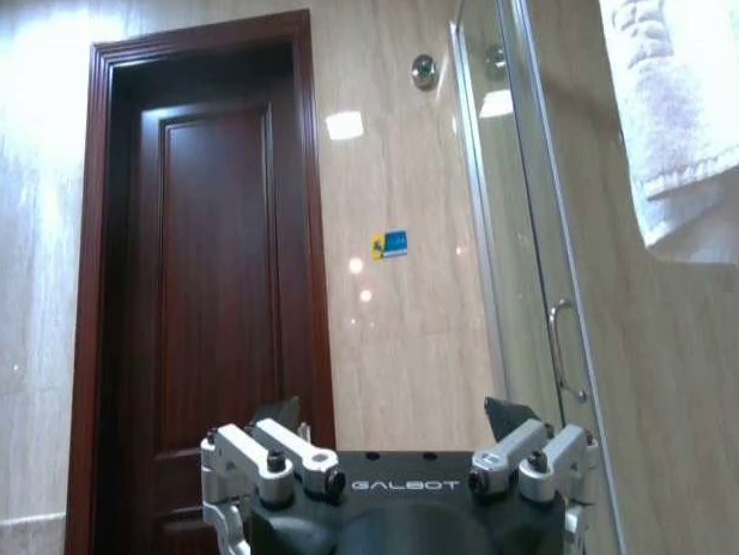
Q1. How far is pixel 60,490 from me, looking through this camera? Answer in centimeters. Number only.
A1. 117.0

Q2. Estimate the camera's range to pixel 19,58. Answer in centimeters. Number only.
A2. 145.5

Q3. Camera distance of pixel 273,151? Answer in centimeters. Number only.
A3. 144.2

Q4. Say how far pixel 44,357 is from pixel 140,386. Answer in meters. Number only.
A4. 0.291

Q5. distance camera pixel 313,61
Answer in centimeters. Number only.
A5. 140.6

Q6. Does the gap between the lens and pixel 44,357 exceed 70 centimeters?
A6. yes

